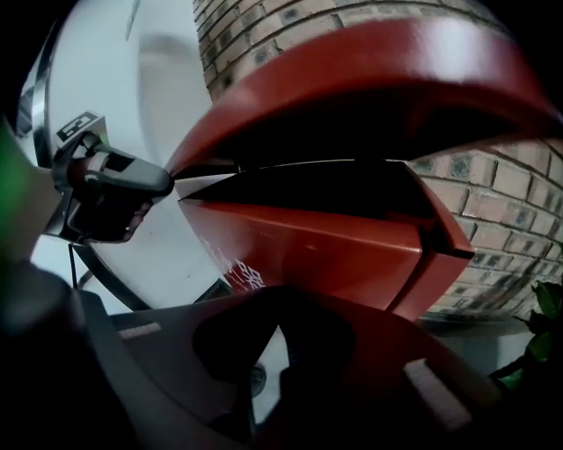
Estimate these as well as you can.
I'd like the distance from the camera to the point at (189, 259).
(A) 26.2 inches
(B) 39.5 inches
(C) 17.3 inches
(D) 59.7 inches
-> C
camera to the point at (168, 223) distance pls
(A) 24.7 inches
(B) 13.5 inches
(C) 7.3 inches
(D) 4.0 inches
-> B
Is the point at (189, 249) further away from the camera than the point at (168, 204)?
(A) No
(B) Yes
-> B
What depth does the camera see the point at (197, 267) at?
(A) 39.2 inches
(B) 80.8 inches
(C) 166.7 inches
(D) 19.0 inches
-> D
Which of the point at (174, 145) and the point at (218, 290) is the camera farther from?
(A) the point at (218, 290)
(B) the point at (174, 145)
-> A
